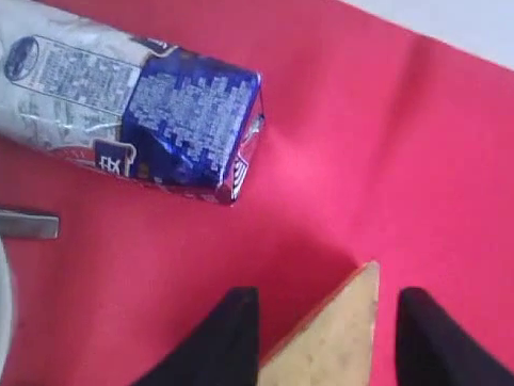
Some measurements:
Which way should you move, and how far in each direction, so you point directly at the cheese? Round it. Use a full sentence. Aligning the claw with the cheese in the tool frame takes 0 inches to the left and 2 inches down.
